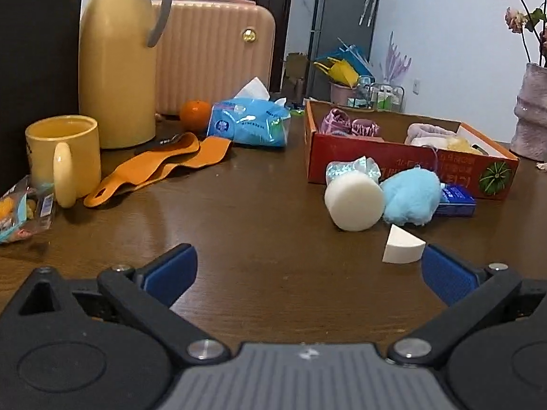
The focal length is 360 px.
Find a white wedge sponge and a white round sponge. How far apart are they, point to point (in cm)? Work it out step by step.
White wedge sponge: at (402, 250), depth ~ 31.6 cm
White round sponge: at (354, 201), depth ~ 35.4 cm
Gap in the image plane ~ 6.0 cm
Depth gap = 35.4 - 31.6 = 3.8 cm
Straight-line distance = sqrt(gap in the image plane**2 + depth gap**2) = sqrt(6.0**2 + 3.8**2) = 7.1 cm
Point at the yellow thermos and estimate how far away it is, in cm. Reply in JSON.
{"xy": [119, 51], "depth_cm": 43.7}
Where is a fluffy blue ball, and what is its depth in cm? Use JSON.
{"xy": [410, 196], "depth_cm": 38.7}
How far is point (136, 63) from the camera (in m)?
0.46
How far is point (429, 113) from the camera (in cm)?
186.7
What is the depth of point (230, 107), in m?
0.56
